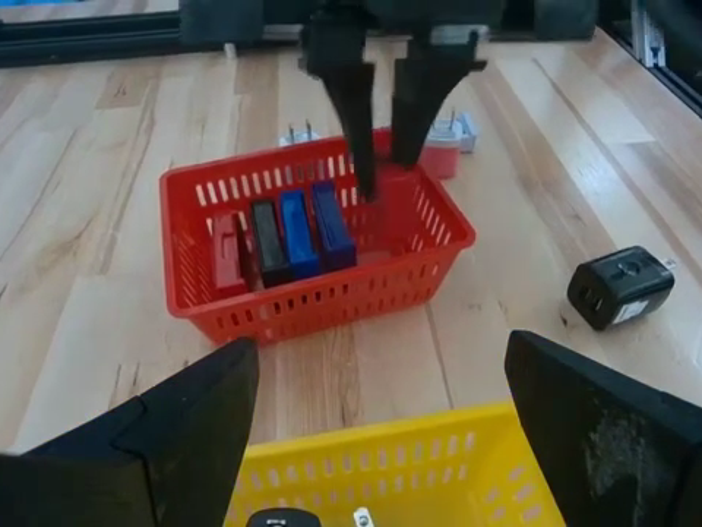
The yellow basket at (440, 469) is to the right of the end effector, true? Return a boolean. True
The red tray at (411, 232) is to the right of the end effector, true? Return a boolean. True
How far is the red tray at (411, 232) beyond where the jaws currently end, along the gripper axis (m)? Number only. 0.19
Going 0.02 m along the direction the fingers point: short of the yellow basket at (440, 469) still? Return a boolean. True
